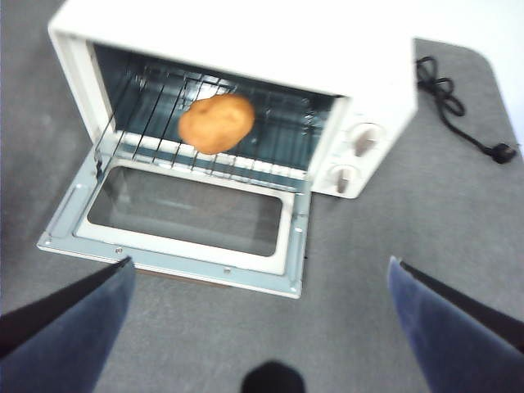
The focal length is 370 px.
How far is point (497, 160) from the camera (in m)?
0.622
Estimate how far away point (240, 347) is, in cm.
41.0
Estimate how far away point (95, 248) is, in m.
0.398
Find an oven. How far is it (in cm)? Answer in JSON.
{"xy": [245, 41], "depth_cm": 36.7}
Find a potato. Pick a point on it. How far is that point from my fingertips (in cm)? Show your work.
Where the fingertips would meet: at (268, 266), depth ≈ 13.4 cm
Potato: at (216, 123), depth ≈ 40.5 cm
Forward = object depth - fingertip depth = 40.5 - 13.4 = 27.1 cm
Right of the fingertips ≈ -5.7 cm
Down from the fingertips ≈ -10.5 cm
Total distance = √(forward² + right² + down²) = √(27.1² + (-5.7)² + (-10.5)²) = 29.6 cm
